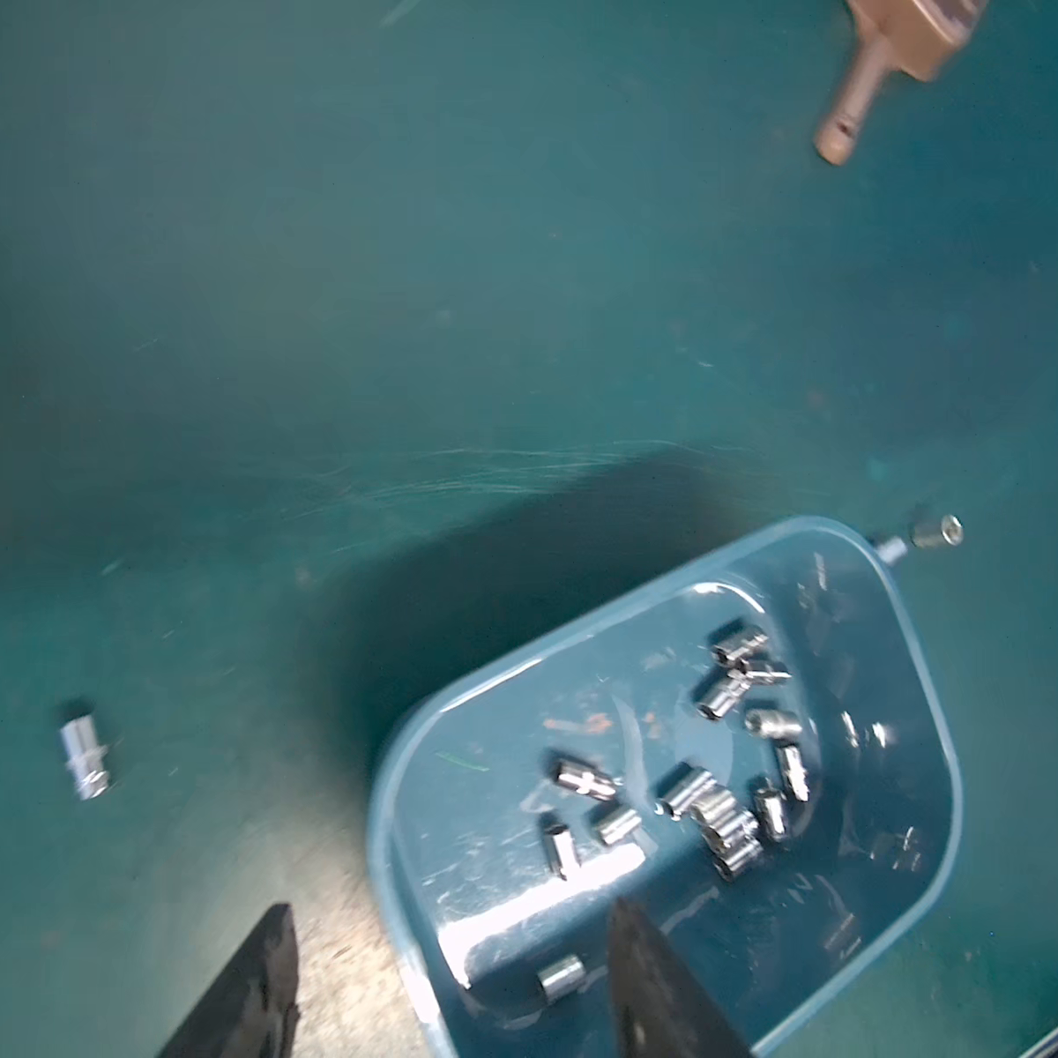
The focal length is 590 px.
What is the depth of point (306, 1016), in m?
0.23
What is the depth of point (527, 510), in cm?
27.2
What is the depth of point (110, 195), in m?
0.23
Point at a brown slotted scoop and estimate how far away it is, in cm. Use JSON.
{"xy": [913, 34], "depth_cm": 35.9}
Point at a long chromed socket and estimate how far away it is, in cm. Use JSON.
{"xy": [85, 755], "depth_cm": 20.7}
